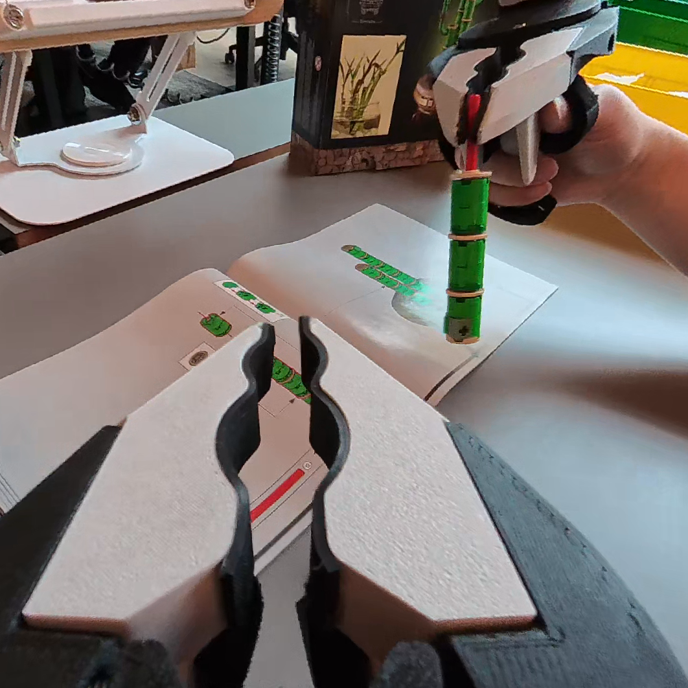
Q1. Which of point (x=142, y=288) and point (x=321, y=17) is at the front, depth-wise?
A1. point (x=142, y=288)

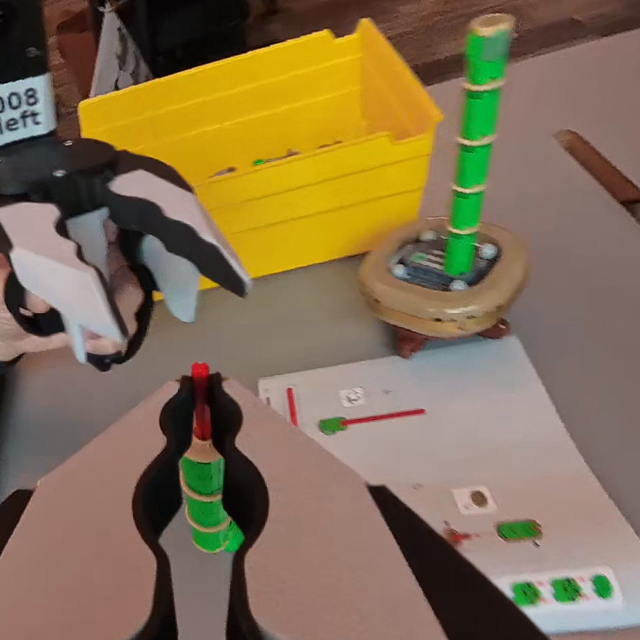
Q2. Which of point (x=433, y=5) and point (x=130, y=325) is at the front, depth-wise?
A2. point (x=130, y=325)

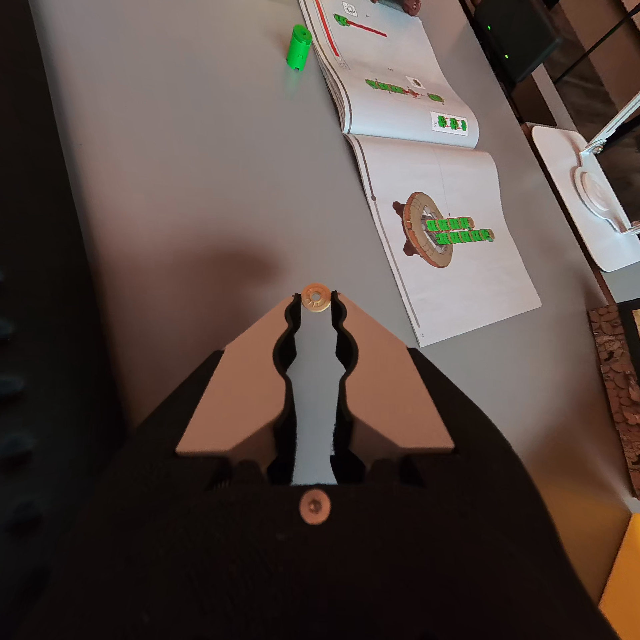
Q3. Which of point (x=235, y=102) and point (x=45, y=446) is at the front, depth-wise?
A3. point (x=45, y=446)

